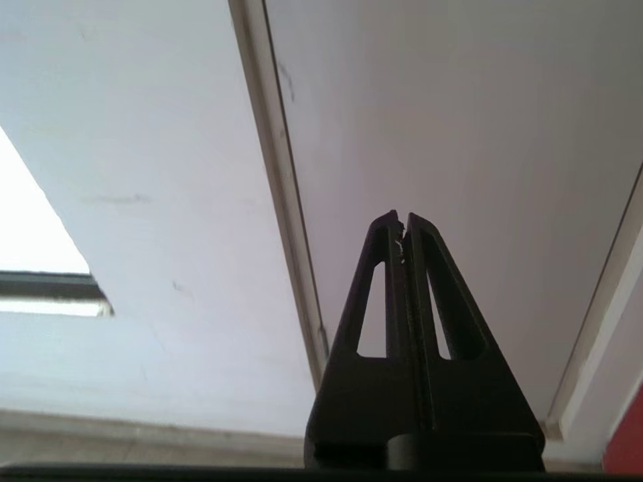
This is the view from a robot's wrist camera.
please estimate depth for the point at column 622, row 57
about 20.1 inches

How much distance separates the camera from the point at column 289, row 306?
about 32.6 inches

Which is closer: the point at column 603, row 210, the point at column 475, row 264?
the point at column 603, row 210

Guess how far the point at column 609, row 100 is from the lens.
about 21.3 inches

What's the difference between how far the point at column 56, row 383 is and how far the point at column 18, row 227 is from the camera?
about 7.0 inches

